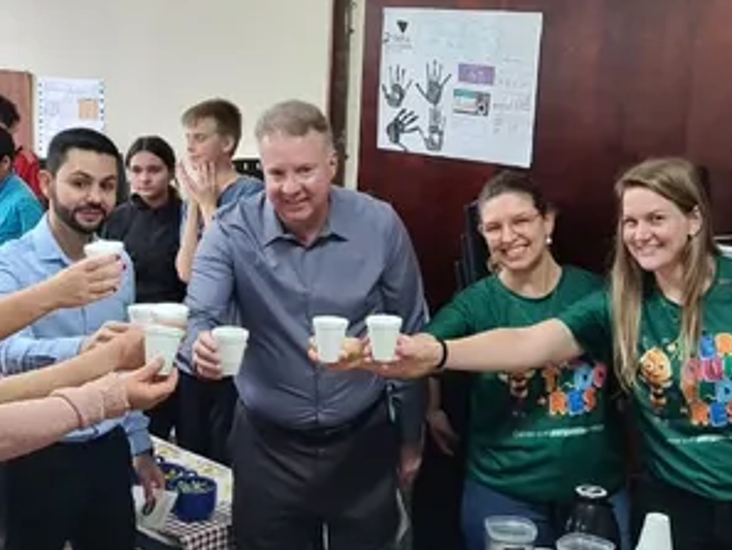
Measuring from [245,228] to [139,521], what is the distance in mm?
797

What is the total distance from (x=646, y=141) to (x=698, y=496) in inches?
57.7

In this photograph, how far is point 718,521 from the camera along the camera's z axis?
250 centimetres

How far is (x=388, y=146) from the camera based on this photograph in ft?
14.1

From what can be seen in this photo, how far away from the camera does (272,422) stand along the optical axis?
2.65 metres

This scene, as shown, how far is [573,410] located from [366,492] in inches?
19.9

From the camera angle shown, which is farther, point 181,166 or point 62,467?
point 181,166

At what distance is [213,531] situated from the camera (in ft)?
9.17

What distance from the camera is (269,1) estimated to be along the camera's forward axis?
15.3 ft

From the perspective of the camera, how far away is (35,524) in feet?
8.19

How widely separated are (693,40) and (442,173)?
96 cm

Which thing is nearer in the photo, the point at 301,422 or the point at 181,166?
the point at 301,422

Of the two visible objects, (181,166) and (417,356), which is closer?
(417,356)

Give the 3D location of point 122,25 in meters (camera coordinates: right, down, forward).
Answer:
(-1.11, -1.13, 5.33)

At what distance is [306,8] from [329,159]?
81.8 inches

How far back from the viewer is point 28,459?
8.10 feet

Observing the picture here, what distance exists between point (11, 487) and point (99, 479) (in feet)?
0.63

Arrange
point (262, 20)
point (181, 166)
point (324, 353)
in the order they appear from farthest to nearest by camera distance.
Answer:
point (262, 20) > point (181, 166) > point (324, 353)

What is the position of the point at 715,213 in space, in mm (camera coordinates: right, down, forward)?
(999, -177, 3537)

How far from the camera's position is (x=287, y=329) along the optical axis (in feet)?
8.55

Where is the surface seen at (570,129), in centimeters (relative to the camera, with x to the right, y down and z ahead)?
(64, -46, 383)

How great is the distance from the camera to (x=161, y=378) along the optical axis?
2.11m

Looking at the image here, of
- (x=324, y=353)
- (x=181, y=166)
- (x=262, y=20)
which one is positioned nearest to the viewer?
(x=324, y=353)
